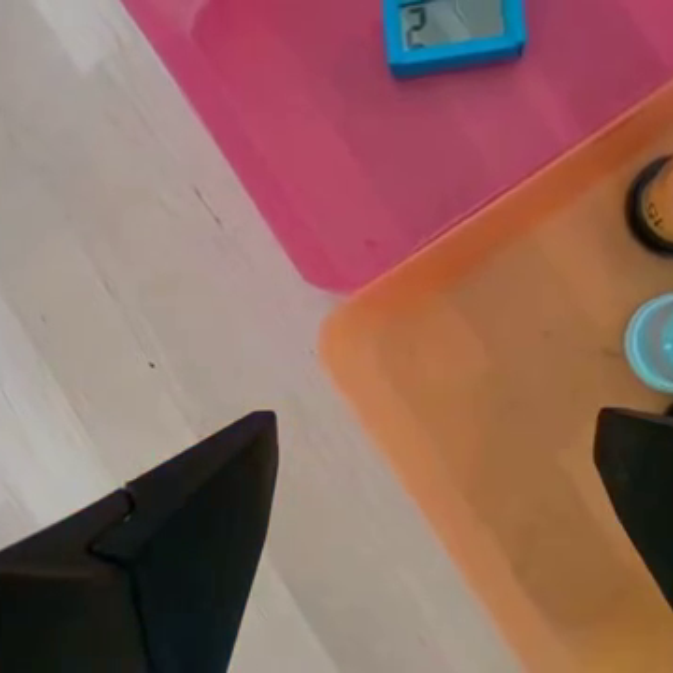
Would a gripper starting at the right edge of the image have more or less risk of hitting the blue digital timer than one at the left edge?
more
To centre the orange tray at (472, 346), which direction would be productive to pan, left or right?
right
